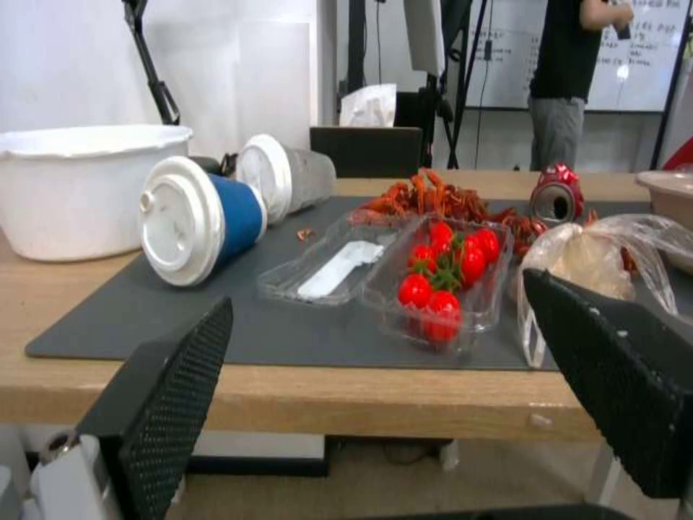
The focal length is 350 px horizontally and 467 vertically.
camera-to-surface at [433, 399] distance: 22.1 centimetres
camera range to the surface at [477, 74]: 236.9 centimetres
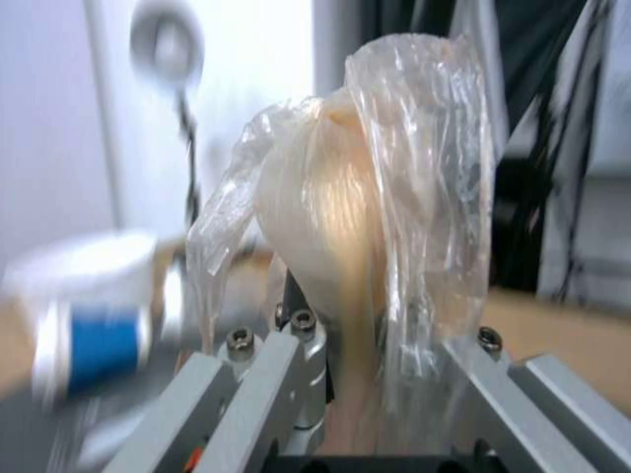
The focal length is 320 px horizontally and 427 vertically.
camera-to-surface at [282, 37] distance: 76.4 centimetres
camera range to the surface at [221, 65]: 85.2 centimetres
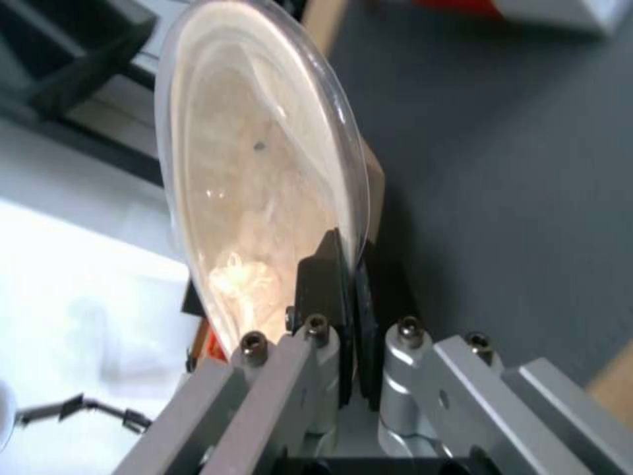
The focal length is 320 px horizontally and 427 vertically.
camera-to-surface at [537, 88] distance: 15.7 centimetres
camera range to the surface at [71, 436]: 98.1 centimetres
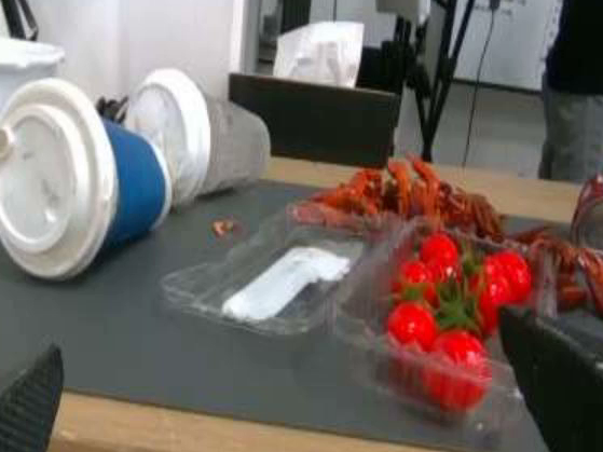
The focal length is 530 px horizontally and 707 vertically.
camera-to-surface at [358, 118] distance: 73.9 centimetres
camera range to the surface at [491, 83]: 259.1 centimetres
